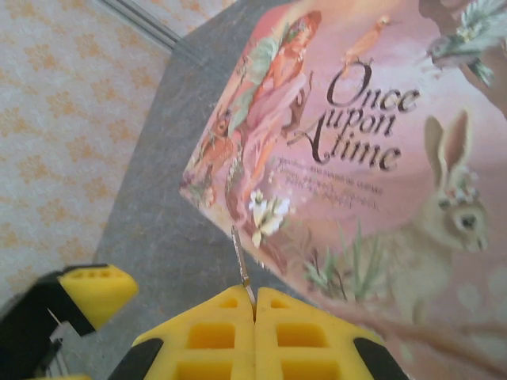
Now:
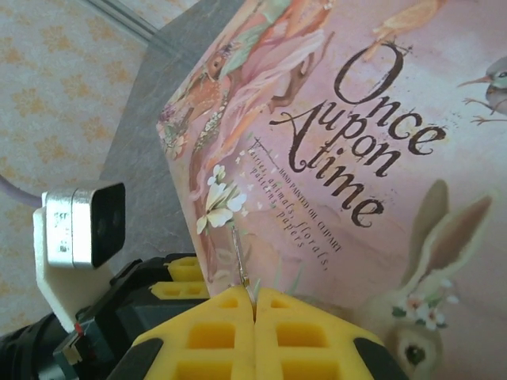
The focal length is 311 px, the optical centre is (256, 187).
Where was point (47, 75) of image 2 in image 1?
[79, 79]
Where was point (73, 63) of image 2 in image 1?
[102, 69]
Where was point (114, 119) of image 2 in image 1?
[138, 121]
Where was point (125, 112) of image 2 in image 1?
[149, 114]
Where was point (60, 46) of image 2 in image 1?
[91, 52]
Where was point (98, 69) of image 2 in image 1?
[125, 74]
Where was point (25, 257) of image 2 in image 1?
[53, 251]
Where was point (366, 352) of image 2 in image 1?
on the gripper
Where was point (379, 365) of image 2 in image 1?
on the gripper
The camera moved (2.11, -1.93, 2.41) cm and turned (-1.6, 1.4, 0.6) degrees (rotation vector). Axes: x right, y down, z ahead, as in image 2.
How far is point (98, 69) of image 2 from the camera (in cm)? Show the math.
In image 1: (125, 74)
Lens distortion: small
Without the rotation = (125, 74) rotated by (1.6, -1.4, -0.6) degrees = (113, 64)
Shift in x = 113 - 98 = 15 px
Pixels from centre = 113 - 256 = -143 px
Depth = (focal length * move right - pixels from centre * move ahead) / shift = (311 * 2.11 - (-143) * 2.41) / 15 = (656.21 - (-344.63)) / 15 = 1000.84 / 15 = 66.7 cm
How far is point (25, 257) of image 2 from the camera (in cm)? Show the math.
In image 1: (53, 251)
Lens distortion: small
Without the rotation = (53, 251) rotated by (1.6, -1.4, -0.6) degrees = (44, 245)
Shift in x = 44 - 25 = 19 px
Pixels from centre = 44 - 256 = -212 px
Depth = (focal length * move right - pixels from centre * move ahead) / shift = (311 * 2.11 - (-212) * 2.41) / 19 = (656.21 - (-510.92)) / 19 = 1167.13 / 19 = 61.4 cm
